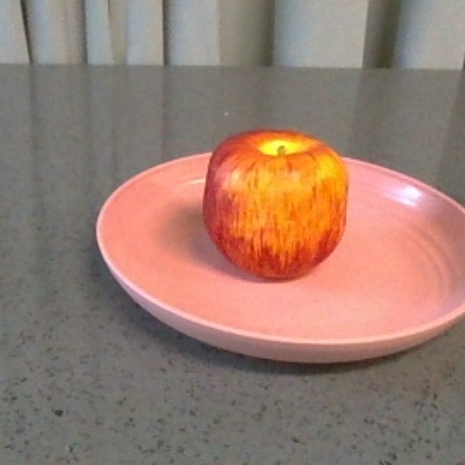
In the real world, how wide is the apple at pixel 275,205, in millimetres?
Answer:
About 67 mm across.
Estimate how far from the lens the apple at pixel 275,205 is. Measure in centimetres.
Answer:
Roughly 30.5 cm.
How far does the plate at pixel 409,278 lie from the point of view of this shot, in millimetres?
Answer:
Approximately 339 mm.
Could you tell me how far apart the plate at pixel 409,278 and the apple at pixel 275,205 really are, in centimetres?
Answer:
About 8.6 cm apart.
